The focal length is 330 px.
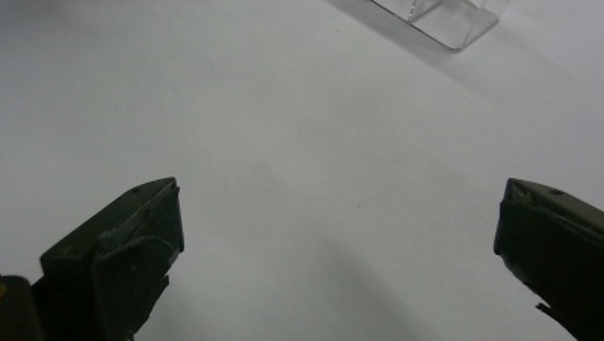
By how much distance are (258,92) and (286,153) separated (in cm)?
5.1

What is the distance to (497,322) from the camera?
0.144 meters

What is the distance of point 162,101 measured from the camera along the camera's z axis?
0.697ft

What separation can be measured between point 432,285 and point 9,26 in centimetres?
34.4

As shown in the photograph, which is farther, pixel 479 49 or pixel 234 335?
pixel 479 49

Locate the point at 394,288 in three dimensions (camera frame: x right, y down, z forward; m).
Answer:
(0.044, 0.056, 0.153)

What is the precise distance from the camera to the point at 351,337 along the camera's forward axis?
0.143 metres

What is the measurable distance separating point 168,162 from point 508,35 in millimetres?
251

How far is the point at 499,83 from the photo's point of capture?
21.5 centimetres

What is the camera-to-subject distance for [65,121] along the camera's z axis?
0.676 ft

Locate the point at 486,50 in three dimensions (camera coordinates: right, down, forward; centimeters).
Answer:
(13.1, -8.5, 23.0)

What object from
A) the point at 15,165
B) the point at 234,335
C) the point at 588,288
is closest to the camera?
the point at 588,288

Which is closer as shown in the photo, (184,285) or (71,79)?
(184,285)

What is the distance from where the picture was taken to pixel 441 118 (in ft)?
0.660

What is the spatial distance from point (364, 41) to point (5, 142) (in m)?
0.241

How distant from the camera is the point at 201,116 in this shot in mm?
206

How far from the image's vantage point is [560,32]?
0.238 metres
